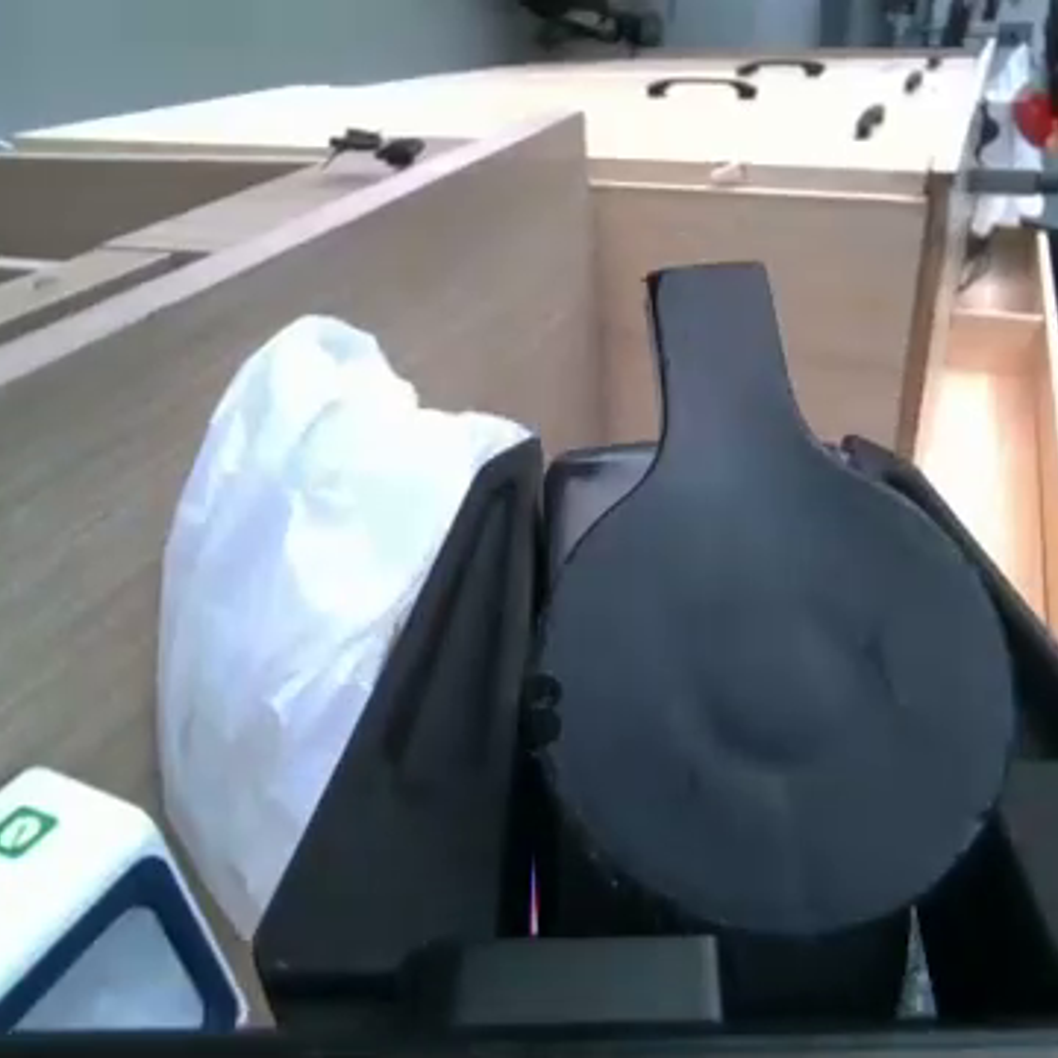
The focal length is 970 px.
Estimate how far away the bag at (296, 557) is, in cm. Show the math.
Real size ~ 19.3 cm
Edges: (165, 795), (397, 376)
Apparent size = sqrt((397 - 165)**2 + (795 - 376)**2) = 479 px
Depth = focal length * real size / apparent size = 970 * 19.3 / 479 = 39.1 cm
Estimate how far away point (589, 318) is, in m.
0.772
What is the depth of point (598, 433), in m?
0.826
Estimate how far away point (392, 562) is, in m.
0.363
